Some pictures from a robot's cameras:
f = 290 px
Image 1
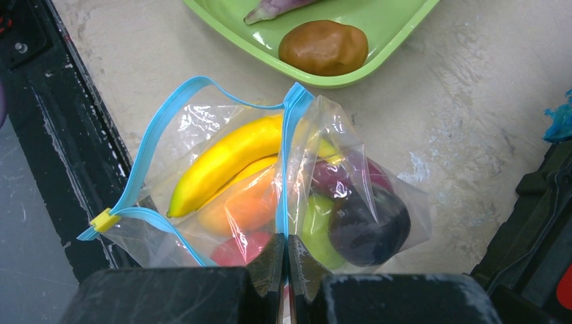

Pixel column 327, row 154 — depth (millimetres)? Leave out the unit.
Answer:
208
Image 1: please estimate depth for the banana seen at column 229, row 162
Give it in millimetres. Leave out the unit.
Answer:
273
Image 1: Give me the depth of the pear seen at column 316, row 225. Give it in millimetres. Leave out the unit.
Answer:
217
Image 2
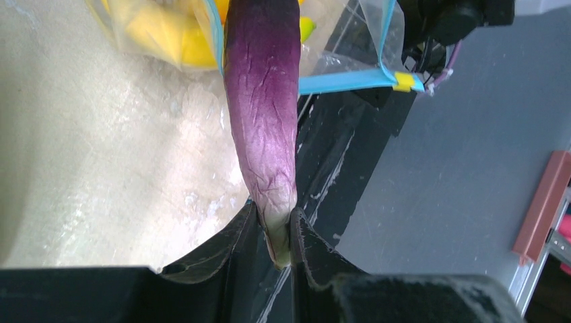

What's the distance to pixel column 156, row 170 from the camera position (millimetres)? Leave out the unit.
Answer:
265
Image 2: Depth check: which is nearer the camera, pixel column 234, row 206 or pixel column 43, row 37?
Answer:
pixel column 43, row 37
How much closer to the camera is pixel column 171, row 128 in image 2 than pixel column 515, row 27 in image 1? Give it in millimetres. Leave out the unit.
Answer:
50
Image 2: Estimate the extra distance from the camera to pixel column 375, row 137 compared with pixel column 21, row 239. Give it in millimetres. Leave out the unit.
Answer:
126
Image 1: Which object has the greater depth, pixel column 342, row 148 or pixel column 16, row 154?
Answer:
pixel column 16, row 154
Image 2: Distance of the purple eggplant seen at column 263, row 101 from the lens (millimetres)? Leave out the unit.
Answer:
137
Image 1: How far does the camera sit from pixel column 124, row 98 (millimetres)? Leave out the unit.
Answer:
378
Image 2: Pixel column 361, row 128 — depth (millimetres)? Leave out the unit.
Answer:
346
